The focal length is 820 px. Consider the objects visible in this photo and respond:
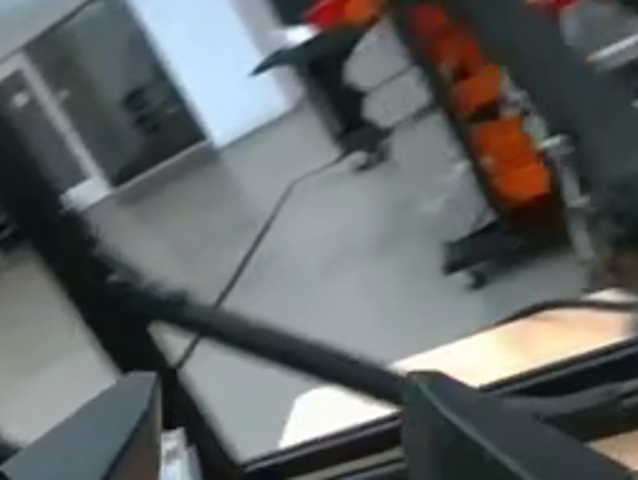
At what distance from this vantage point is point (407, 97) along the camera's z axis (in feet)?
8.818

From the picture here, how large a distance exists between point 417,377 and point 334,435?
586 mm

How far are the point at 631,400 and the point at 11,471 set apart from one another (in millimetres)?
533

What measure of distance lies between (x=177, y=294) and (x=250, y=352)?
0.221ft

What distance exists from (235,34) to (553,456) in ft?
18.439

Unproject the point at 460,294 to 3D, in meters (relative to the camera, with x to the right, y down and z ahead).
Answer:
(0.455, 0.182, 2.804)

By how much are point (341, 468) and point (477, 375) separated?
0.451ft

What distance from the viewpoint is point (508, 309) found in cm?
255.0

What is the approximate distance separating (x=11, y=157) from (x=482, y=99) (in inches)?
85.57

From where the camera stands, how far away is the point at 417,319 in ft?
9.182

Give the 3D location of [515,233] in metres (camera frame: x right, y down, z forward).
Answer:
(0.622, -0.018, 2.762)

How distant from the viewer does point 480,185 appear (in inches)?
108.08

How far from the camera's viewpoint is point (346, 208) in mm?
4228

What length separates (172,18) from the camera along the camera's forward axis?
213.41 inches

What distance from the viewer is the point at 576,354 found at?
25.18 inches

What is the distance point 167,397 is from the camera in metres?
0.611

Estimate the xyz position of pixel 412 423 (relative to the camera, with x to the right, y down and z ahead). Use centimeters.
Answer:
(1.1, 2.3, 10.5)

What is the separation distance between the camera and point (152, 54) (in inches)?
216.01
